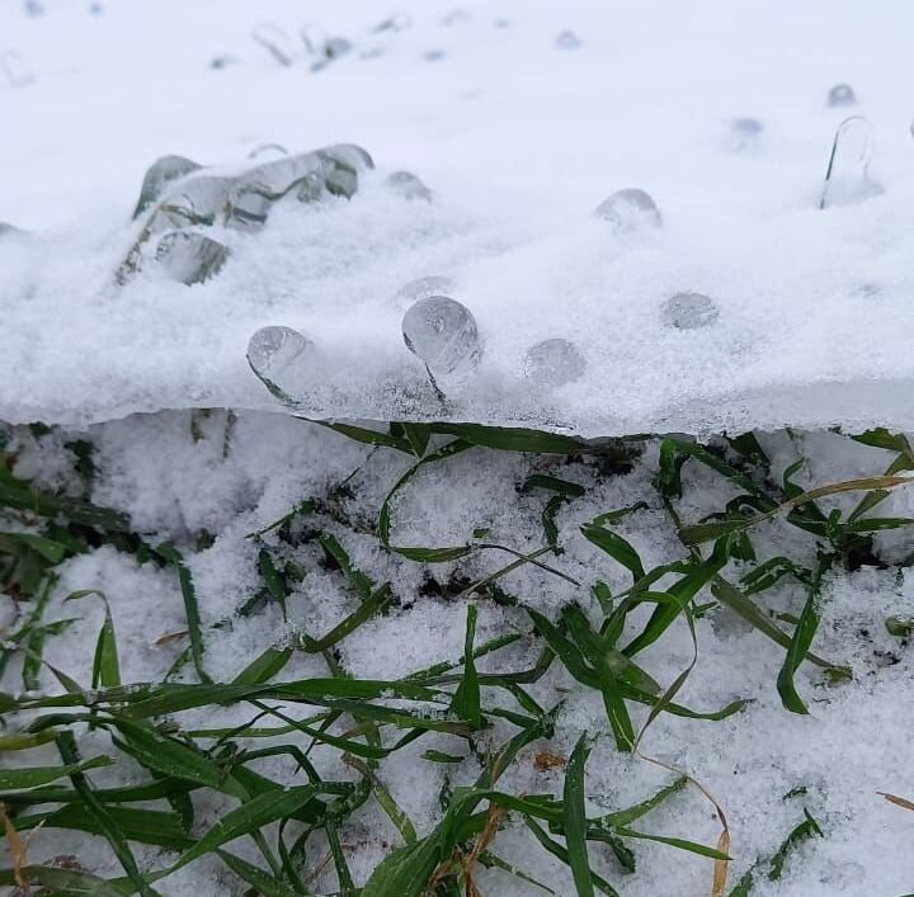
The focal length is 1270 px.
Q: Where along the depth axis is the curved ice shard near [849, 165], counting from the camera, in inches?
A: 14.4
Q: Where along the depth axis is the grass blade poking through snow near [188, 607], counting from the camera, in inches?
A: 12.4
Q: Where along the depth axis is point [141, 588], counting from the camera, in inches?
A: 12.9
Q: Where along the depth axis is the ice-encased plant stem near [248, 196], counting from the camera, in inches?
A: 14.5
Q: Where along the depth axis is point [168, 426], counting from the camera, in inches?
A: 13.4
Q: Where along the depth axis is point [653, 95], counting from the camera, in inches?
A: 17.2
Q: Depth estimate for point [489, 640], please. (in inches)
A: 11.8
